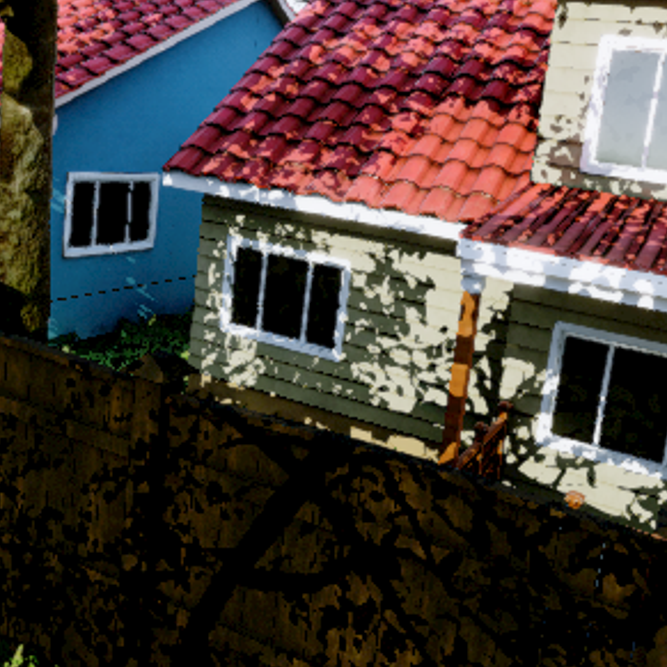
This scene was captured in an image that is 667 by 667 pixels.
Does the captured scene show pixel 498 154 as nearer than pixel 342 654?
No

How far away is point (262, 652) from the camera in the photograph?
5.06 metres

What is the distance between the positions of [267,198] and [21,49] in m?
3.36

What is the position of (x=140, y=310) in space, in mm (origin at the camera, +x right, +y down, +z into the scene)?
(-3526, -546, 14757)

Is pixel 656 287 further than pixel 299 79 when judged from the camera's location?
No

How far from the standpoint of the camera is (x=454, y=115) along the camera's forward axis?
939 centimetres

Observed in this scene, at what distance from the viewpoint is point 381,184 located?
907 cm

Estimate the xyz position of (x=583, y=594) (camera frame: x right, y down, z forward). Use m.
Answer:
(1.34, 1.36, 3.90)

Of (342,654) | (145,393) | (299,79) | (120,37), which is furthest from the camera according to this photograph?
(120,37)

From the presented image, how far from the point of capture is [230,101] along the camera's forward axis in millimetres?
10788

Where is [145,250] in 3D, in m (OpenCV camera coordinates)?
(-3.41, -1.65, 14.43)

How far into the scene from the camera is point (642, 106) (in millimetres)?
6770

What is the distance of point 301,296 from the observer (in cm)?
1035

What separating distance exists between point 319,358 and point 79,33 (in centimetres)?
800

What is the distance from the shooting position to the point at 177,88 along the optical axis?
14.0 m

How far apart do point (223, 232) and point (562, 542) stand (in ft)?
25.6

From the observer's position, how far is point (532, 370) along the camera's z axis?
309 inches

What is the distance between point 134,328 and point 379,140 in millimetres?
6915

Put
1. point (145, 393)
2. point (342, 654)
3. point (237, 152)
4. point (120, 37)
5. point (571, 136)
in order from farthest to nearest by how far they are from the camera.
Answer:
point (120, 37) → point (237, 152) → point (571, 136) → point (145, 393) → point (342, 654)

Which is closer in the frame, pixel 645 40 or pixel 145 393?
pixel 145 393

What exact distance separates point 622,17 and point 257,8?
1039 centimetres

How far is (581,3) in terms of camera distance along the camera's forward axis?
6828 mm

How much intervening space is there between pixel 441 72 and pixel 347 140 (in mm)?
1805
